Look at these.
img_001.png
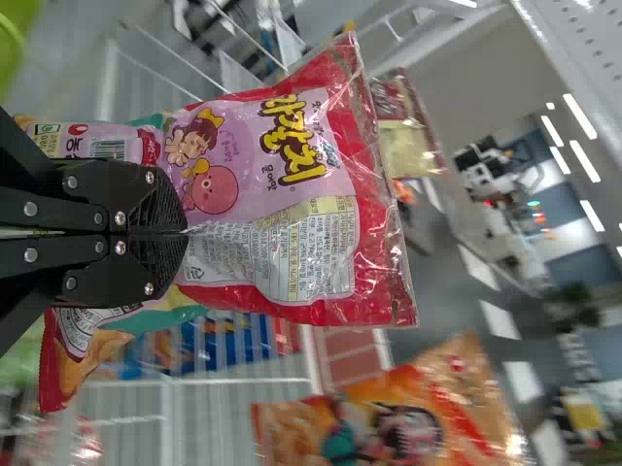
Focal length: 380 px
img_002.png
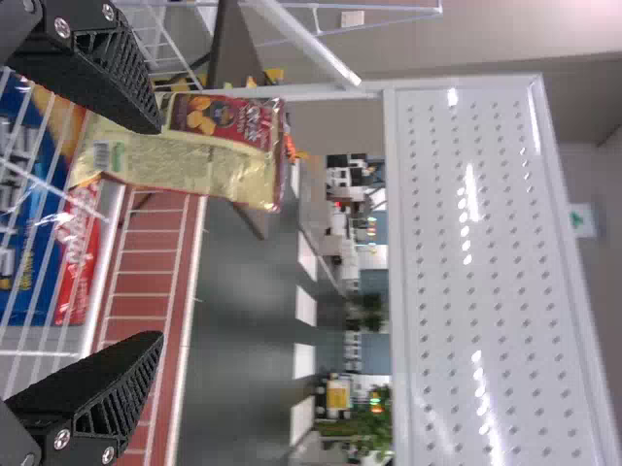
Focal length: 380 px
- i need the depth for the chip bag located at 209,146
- 43.6cm
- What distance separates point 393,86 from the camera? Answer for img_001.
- 45.2cm
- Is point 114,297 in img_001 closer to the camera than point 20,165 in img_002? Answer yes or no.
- yes
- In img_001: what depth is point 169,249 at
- 15.5cm
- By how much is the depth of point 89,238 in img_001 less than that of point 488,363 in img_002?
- 24.9cm
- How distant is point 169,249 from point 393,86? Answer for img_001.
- 37.8cm
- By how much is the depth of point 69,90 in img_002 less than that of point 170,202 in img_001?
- 3.4cm
